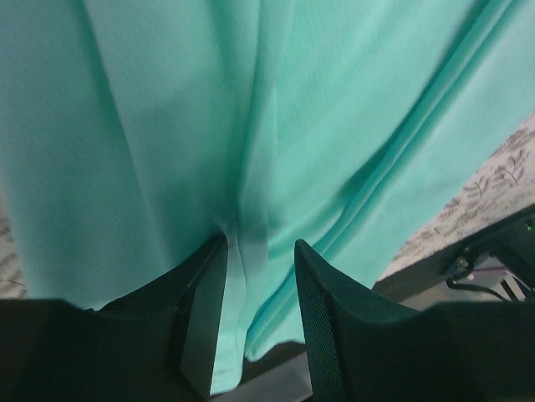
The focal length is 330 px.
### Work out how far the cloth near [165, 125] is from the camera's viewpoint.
9.9cm

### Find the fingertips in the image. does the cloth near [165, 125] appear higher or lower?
Higher

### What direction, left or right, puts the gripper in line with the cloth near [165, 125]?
Left

